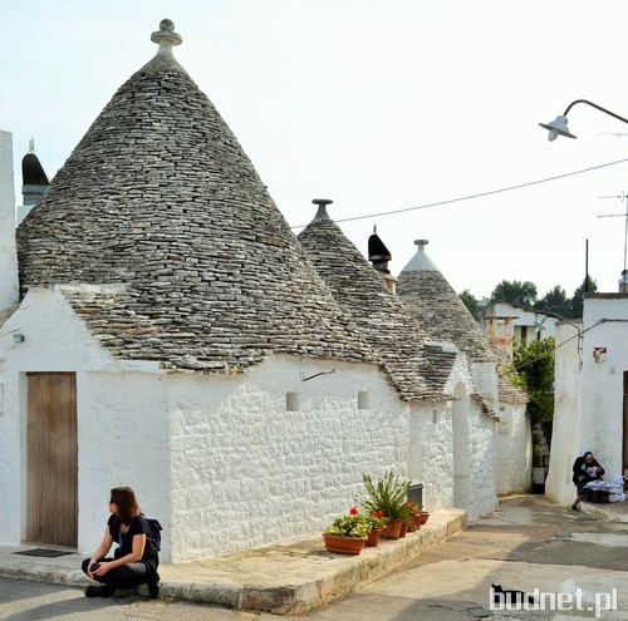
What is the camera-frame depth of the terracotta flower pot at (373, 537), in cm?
1132.8
